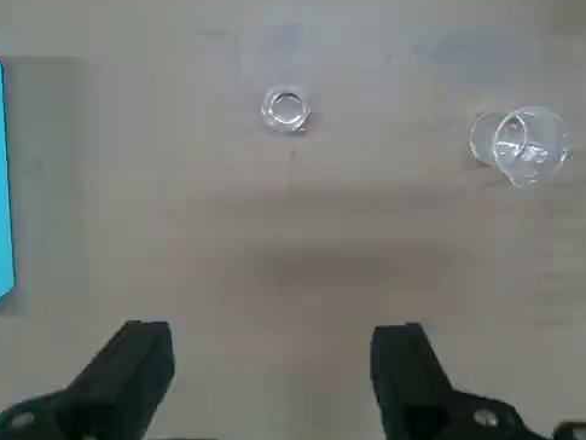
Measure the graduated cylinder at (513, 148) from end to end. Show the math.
Actual size ≈ 11.2 cm
Opposite edges: (473, 154), (564, 141)
Apparent size = √((564 - 473)² + (154 - 141)²) = 92 px
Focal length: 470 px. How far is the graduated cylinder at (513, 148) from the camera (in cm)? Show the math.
Distance = focal length · actual size / apparent size = 470 · 11.2 / 92 = 57.2 cm
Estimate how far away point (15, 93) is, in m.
0.582
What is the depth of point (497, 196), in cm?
58.3
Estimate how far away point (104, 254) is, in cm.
61.5
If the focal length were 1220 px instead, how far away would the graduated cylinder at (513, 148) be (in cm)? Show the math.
Distance = focal length · actual size / apparent size = 1220 · 11.2 / 92 = 148.5 cm
